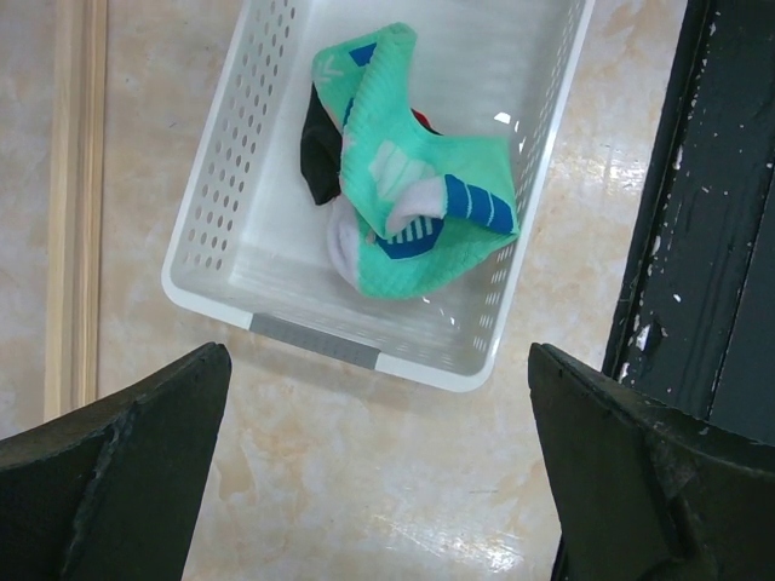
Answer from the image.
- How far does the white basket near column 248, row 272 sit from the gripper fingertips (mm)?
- 270 mm
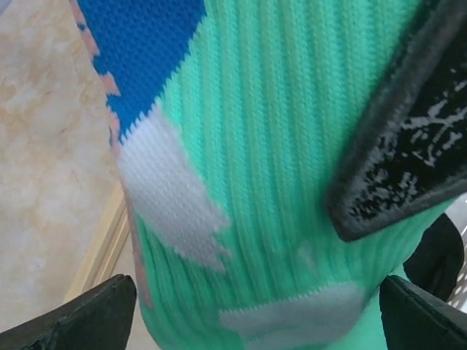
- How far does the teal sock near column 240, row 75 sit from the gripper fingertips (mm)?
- 84 mm
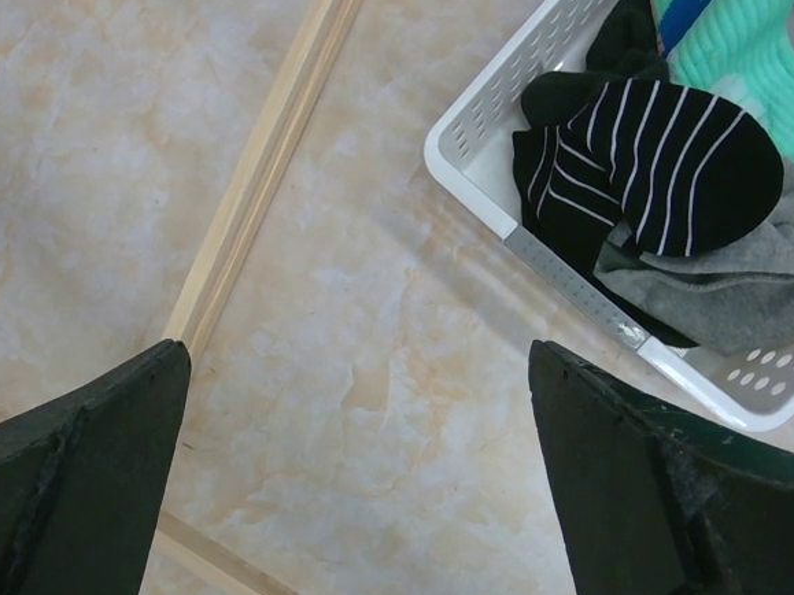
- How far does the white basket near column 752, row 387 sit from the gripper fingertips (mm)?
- 238 mm
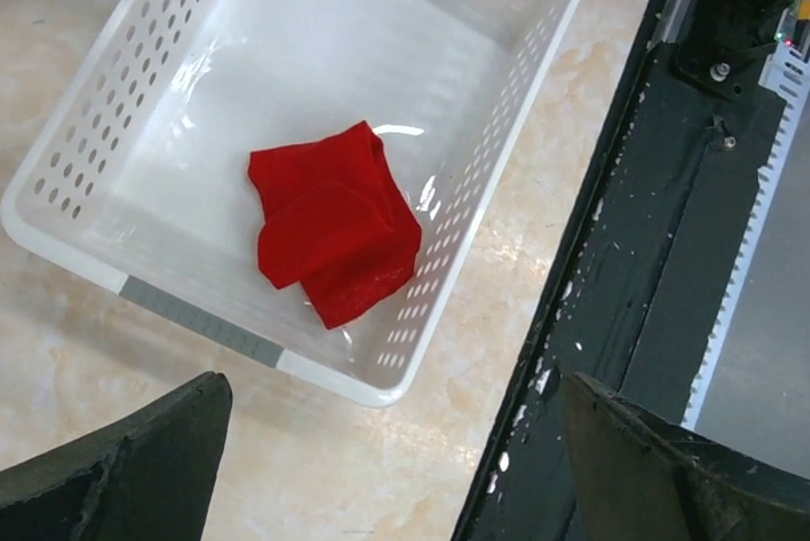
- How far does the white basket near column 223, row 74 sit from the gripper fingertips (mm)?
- 294 mm
